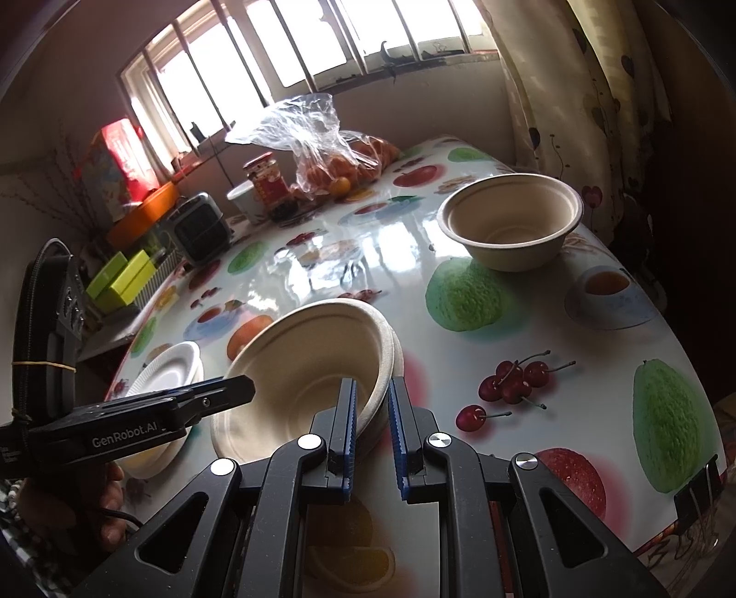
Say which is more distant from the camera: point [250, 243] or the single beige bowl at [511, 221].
point [250, 243]
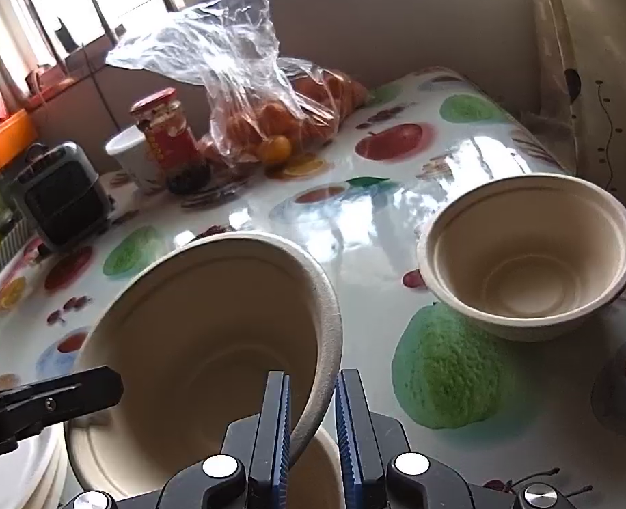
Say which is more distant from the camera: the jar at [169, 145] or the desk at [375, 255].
the jar
